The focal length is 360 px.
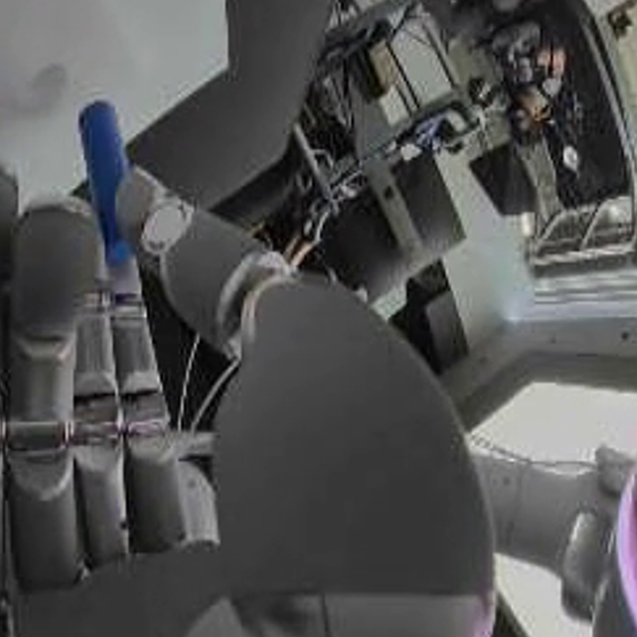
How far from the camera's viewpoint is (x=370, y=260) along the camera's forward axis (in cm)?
131.0

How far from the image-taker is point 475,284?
11.516ft

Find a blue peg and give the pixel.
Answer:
(106, 166)

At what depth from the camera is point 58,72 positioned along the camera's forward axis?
0.310 ft

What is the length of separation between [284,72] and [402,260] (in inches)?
43.52

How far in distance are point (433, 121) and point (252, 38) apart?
1.231 m

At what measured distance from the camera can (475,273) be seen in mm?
3475

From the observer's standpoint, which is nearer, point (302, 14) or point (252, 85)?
point (302, 14)

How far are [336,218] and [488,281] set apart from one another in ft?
8.904

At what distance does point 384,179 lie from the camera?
4.142 ft

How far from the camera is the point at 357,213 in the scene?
4.306 ft

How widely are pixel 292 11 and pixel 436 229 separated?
3.968 feet

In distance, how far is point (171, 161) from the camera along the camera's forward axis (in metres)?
0.279

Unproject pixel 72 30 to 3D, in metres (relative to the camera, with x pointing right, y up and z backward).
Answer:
(-0.075, 0.083, -0.085)

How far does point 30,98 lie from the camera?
9.2 cm

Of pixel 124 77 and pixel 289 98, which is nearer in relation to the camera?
pixel 124 77

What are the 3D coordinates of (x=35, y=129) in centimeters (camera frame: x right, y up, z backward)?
(-11.3, 6.9, -10.8)

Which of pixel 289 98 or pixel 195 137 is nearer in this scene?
pixel 195 137
